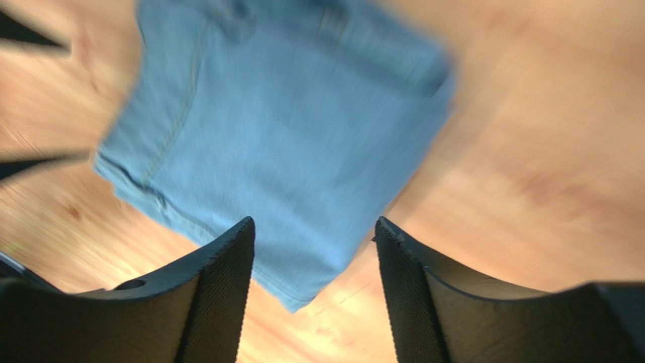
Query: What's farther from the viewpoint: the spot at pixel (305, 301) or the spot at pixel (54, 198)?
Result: The spot at pixel (54, 198)
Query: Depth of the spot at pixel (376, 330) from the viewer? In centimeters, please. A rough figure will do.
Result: About 28 cm
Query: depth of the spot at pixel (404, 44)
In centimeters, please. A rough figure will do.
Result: About 21 cm
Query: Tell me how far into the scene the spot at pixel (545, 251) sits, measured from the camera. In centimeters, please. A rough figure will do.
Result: About 23 cm
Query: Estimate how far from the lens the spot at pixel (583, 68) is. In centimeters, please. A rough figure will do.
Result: About 19 cm
